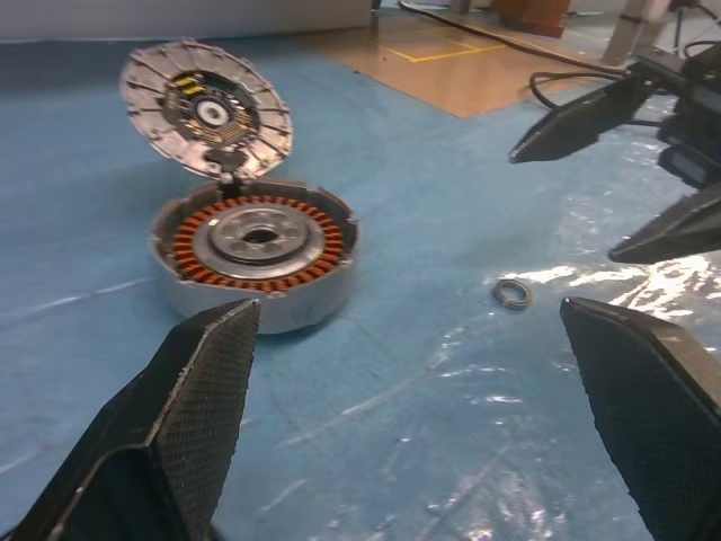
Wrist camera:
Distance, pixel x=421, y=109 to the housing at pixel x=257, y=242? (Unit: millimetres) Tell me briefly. The distance from pixel x=421, y=109 to the housing at pixel x=257, y=242 is 301 millimetres.
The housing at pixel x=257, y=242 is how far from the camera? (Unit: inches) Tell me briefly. The camera sees the housing at pixel x=257, y=242 at a depth of 7.9 inches.
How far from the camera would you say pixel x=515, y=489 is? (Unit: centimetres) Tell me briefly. The z-distance from the camera to pixel x=515, y=489 is 15.6 centimetres.
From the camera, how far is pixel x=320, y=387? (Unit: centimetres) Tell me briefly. Measured from the camera, pixel x=320, y=387 is 18.0 centimetres away.
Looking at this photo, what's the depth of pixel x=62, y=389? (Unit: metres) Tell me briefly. The distance from the camera to pixel x=62, y=389 is 0.169 metres.
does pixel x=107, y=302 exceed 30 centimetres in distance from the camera No.
